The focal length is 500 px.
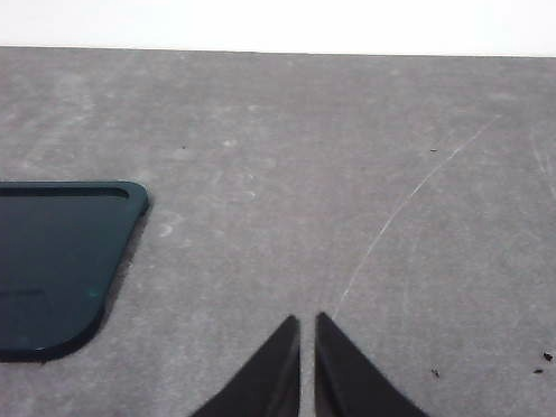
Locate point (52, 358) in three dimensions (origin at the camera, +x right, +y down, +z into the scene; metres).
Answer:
(-0.113, 0.075, 0.260)

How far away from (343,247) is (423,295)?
2.50 inches

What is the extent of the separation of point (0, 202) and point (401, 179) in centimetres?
30.5

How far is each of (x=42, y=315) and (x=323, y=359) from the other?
22.8cm

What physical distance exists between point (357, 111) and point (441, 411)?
0.358 m

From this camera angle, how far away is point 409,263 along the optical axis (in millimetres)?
323

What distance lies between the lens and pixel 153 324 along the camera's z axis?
0.280 metres

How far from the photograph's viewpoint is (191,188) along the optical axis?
0.399m

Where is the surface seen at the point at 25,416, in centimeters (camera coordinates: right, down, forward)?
(-11.3, 9.4, 23.4)

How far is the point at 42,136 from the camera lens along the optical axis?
47.3 cm

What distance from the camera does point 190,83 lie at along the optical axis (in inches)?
23.28

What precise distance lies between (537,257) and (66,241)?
12.21 inches

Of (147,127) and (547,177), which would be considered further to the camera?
(147,127)

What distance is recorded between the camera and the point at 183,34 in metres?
0.686

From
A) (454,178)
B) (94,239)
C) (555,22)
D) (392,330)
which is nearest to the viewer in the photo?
(392,330)

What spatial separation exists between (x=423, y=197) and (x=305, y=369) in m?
0.192

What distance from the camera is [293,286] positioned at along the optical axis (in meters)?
0.305

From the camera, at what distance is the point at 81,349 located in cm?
26.7

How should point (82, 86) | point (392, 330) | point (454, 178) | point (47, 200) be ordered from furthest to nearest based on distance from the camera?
1. point (82, 86)
2. point (454, 178)
3. point (47, 200)
4. point (392, 330)

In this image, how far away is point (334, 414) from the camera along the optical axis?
0.297 ft

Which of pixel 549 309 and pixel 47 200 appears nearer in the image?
pixel 549 309

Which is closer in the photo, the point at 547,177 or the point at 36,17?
the point at 547,177

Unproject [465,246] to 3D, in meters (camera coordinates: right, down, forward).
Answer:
(0.128, 0.026, 0.340)
